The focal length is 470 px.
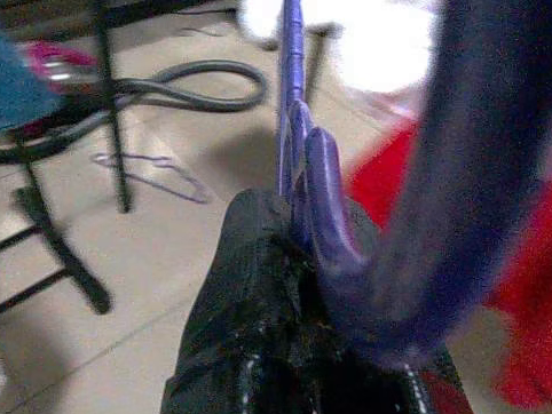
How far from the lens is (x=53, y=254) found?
0.91 metres

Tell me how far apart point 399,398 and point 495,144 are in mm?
35

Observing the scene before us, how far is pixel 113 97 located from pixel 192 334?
2.405 feet

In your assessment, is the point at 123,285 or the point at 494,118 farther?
the point at 123,285

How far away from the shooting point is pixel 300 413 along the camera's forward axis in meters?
0.07

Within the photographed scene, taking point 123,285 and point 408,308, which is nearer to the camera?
point 408,308

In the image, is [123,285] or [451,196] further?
[123,285]

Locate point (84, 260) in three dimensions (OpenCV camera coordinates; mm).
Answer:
(-385, 106, 935)

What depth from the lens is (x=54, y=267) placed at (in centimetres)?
89.0

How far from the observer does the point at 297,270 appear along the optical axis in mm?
67

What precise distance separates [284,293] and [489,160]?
0.099 feet

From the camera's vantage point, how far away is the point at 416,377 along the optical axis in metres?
0.06

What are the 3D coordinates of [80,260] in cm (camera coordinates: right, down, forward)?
(-37.3, 10.1, 89.1)

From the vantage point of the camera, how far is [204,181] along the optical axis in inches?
45.50

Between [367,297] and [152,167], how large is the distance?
1.14 m

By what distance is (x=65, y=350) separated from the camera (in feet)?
2.70

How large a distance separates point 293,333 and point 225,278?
0.01 metres

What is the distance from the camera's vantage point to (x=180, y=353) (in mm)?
63

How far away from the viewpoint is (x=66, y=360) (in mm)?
813

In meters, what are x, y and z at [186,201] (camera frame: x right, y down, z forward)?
(-0.205, -0.012, 1.062)
